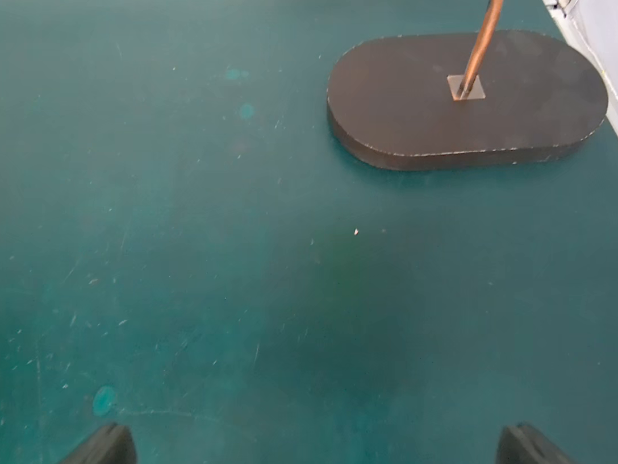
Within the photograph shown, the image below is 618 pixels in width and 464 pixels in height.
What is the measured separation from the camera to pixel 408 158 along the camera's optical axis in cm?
29.0

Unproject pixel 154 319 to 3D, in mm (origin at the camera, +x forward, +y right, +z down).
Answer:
(248, -100, 53)

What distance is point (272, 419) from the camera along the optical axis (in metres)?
0.223

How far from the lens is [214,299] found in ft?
0.836

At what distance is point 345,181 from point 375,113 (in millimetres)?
57

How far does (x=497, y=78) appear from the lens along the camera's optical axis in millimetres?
325

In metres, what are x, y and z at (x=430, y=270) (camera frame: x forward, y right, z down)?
(0.265, 0.084, 0.025)

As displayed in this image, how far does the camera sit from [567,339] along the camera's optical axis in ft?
0.803

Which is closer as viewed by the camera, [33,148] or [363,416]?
[363,416]

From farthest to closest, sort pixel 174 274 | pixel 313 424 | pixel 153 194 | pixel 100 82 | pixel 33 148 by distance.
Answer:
pixel 100 82 → pixel 33 148 → pixel 153 194 → pixel 174 274 → pixel 313 424

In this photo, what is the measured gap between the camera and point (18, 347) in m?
0.240

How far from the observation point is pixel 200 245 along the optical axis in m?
0.272

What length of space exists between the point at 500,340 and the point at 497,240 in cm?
6.8

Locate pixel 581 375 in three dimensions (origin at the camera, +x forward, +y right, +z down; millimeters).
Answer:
(235, 167, 82)

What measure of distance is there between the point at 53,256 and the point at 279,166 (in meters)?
0.173

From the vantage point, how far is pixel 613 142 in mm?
319

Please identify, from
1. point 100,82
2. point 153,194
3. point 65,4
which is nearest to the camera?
point 153,194

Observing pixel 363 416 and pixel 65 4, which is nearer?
pixel 363 416

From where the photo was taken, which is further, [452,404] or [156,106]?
[156,106]

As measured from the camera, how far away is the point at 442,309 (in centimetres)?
25.3

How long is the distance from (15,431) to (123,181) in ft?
0.543

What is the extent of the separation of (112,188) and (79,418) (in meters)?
0.152

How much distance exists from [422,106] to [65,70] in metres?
0.326
